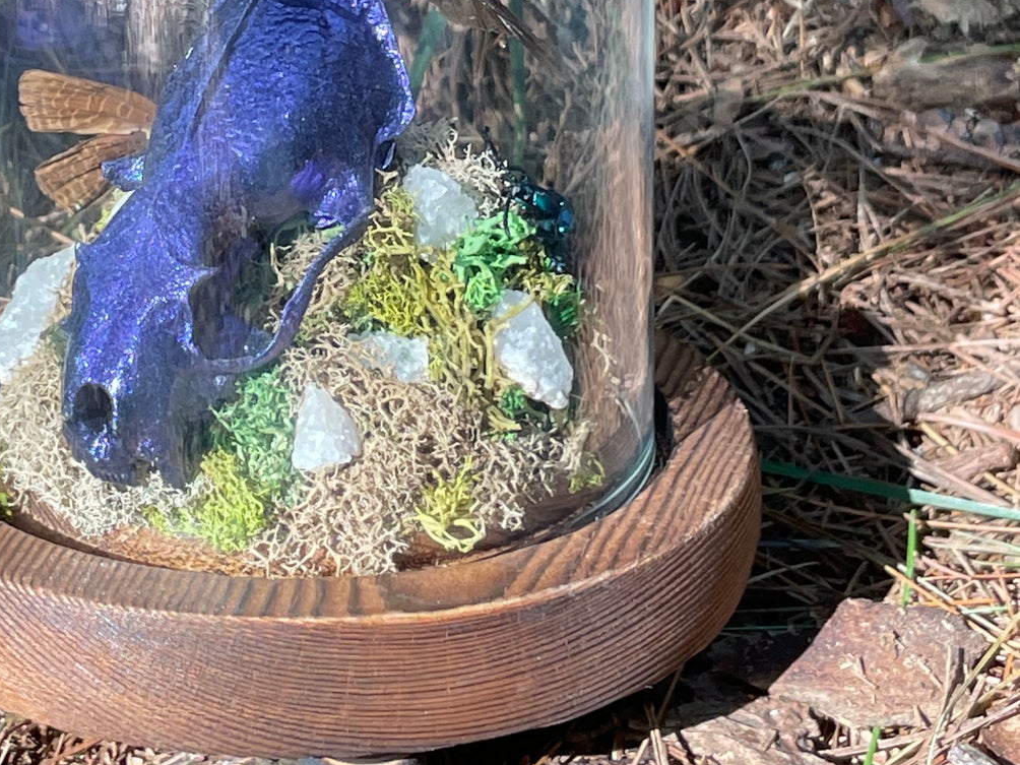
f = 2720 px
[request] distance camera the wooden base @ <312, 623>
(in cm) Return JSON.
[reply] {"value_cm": 38.8}
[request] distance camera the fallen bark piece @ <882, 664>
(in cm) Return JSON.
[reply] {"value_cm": 45.9}
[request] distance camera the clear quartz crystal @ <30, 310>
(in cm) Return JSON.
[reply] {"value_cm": 44.3}
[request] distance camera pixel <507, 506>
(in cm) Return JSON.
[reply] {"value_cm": 41.6}
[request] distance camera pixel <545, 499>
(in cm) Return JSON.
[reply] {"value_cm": 42.1}
